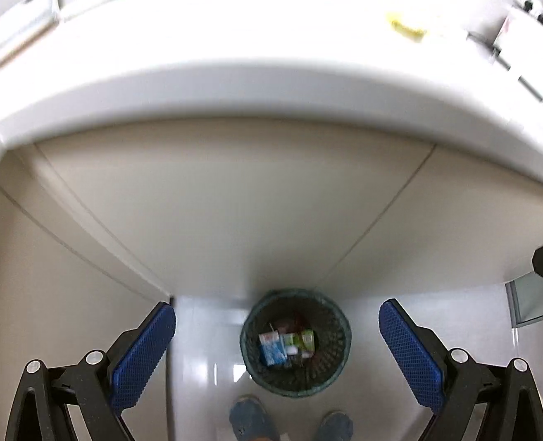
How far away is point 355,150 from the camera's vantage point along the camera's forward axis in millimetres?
198

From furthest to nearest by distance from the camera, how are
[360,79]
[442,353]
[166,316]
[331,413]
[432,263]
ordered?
[331,413] > [432,263] > [360,79] > [166,316] > [442,353]

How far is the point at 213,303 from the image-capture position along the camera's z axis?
842mm

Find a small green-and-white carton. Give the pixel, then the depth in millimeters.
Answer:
[289,343], 749 millimeters

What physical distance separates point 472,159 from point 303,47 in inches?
7.75

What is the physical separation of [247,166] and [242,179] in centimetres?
2.1

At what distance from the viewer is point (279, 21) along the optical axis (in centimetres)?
15.2

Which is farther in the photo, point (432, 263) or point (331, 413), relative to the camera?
point (331, 413)

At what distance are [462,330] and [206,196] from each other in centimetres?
119.9

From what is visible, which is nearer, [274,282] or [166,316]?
[166,316]

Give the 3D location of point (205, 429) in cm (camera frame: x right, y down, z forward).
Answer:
(-22.8, 69.9, 62.2)

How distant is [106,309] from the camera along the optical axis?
38.7 centimetres

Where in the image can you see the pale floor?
(212, 361)

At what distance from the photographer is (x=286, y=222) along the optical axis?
1.030 feet

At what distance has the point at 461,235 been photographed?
0.34 metres

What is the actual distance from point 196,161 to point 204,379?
0.79m

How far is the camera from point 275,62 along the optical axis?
12.0 cm

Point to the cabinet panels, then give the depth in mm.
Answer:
[237,213], 292 mm

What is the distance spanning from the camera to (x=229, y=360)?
2.472 ft

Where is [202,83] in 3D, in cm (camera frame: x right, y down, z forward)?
(-4.0, -8.0, 13.0)
